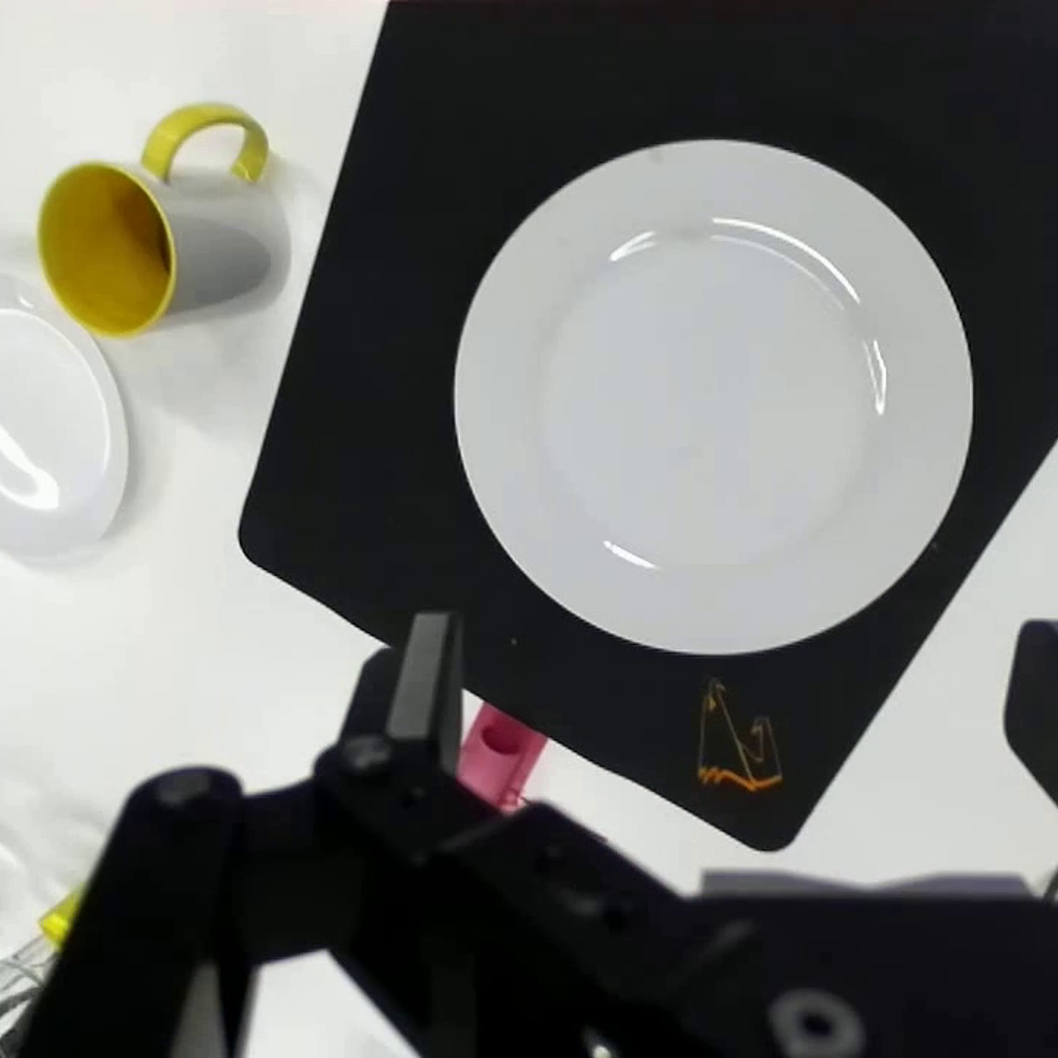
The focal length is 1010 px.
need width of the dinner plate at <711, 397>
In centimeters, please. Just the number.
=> 24.1
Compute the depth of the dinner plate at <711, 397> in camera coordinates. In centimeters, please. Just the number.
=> 48.1
